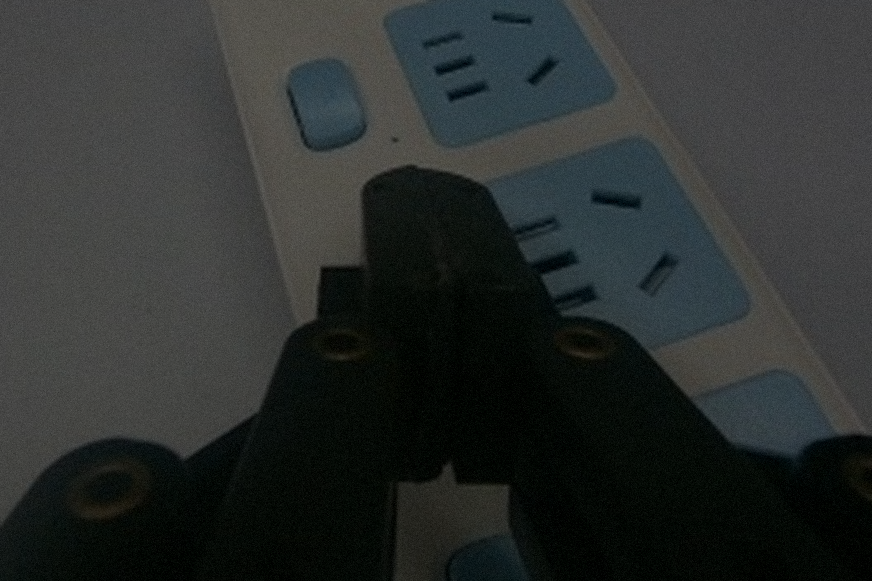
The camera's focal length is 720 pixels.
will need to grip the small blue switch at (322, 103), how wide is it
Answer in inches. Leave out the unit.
0.5
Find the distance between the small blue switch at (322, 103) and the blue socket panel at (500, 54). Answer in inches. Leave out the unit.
1.4
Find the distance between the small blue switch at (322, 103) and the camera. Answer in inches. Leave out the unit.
5.0
